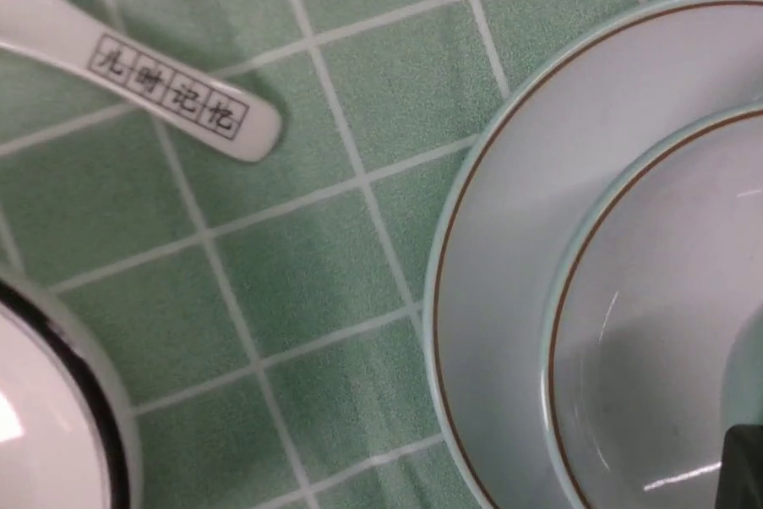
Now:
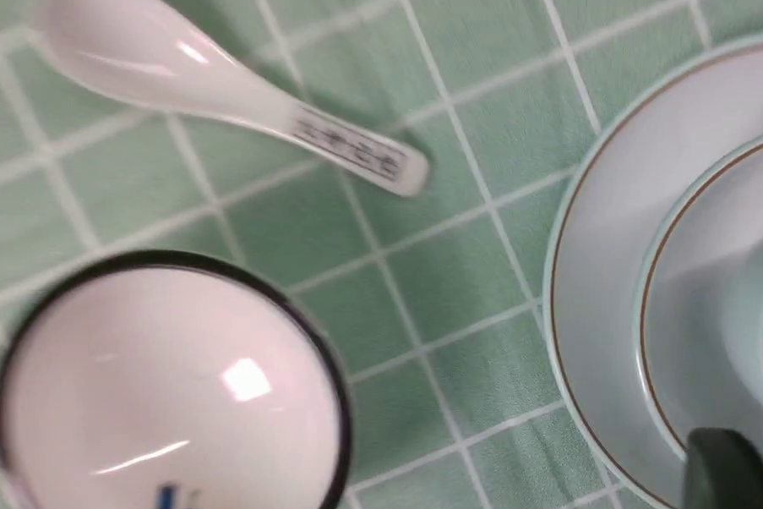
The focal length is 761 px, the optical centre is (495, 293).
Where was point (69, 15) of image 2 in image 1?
out of view
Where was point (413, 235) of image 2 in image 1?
[255, 213]
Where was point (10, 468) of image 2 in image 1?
out of view
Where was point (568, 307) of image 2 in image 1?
[456, 319]
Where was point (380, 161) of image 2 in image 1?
[212, 112]
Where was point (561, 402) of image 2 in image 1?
[441, 436]
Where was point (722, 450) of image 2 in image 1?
on the gripper
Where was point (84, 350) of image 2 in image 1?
out of view
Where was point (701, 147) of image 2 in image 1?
[634, 123]
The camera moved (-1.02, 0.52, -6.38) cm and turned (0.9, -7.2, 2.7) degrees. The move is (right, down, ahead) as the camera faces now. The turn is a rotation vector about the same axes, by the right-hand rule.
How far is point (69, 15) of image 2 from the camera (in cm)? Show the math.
Same point in image 1: out of view, so can't triangulate
Estimated depth ≈ 24.7 cm
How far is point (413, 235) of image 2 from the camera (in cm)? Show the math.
Same point in image 1: (255, 213)
Lens distortion: small
With the camera's turn undone = (255, 213) rotated by (-0.9, 7.2, -2.7) degrees = (354, 236)
Shift in x = 354 − 413 = -59 px
Pixels from centre = 354 − 495 = -141 px
Depth = (focal length × move right − pixels from centre × move ahead) / shift = (761 × (-1.02) − (-141) × (-6.38)) / (-59) = (-776.22 − 899.58) / (-59) = -1675.8 / (-59) = 28.4 cm
